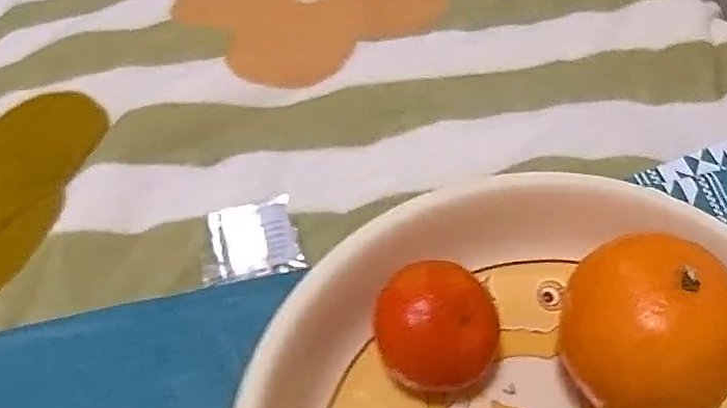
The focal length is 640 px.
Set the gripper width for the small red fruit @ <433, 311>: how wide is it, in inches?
That'd be about 1.4 inches.
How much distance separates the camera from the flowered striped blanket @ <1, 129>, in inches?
Around 20.7 inches.
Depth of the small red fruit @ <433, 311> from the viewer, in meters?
The depth is 0.177 meters.
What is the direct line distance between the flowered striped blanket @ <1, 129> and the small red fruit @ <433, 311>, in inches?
~21.2 inches
